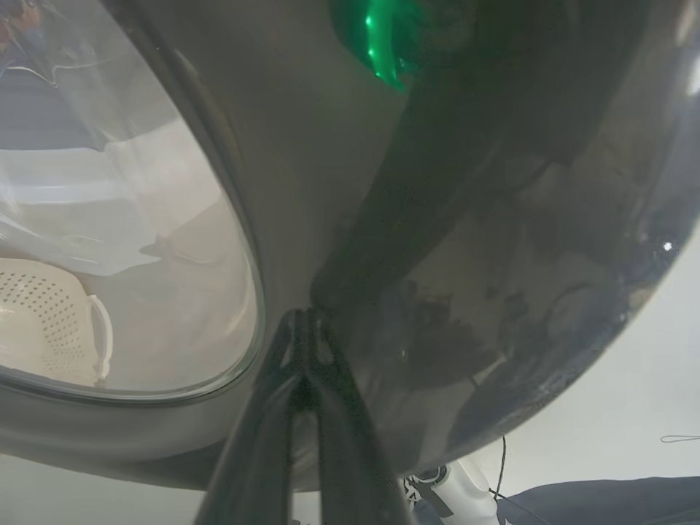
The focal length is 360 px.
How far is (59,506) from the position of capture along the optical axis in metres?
0.42

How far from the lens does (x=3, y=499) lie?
0.38 meters

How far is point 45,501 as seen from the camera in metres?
0.41

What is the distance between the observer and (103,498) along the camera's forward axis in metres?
0.46

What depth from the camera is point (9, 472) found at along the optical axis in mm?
397
